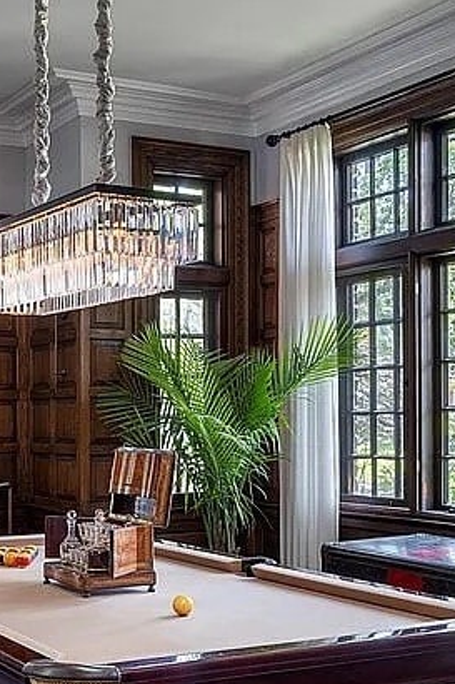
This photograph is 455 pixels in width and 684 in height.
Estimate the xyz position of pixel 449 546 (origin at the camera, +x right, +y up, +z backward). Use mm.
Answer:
(905, -836, -4816)

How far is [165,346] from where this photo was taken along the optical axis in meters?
6.28

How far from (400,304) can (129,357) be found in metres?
1.42

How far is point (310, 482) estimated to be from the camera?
5913mm

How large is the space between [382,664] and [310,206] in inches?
146

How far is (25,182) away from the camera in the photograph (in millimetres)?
6859

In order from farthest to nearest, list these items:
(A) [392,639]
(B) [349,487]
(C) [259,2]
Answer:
(B) [349,487], (C) [259,2], (A) [392,639]

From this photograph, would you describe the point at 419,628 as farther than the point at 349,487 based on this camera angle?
No

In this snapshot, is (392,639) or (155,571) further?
(155,571)

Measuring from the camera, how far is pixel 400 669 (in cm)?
263

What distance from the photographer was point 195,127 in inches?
258

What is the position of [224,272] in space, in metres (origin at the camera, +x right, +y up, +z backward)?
(-0.02, 0.38, -6.60)

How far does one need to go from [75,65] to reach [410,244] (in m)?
1.89

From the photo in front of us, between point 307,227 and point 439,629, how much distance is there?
356 centimetres

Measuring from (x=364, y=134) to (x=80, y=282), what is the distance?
253 centimetres

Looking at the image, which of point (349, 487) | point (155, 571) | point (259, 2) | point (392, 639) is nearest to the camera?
point (392, 639)

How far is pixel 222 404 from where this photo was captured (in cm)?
583

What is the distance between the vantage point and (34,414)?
6.67 metres

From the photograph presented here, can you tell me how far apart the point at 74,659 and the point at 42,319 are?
14.0 ft

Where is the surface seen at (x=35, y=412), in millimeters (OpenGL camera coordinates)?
(-1095, -404, -6648)

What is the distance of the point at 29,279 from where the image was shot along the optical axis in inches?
155

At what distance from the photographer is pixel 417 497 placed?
5426 mm

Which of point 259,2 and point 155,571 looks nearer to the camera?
point 155,571
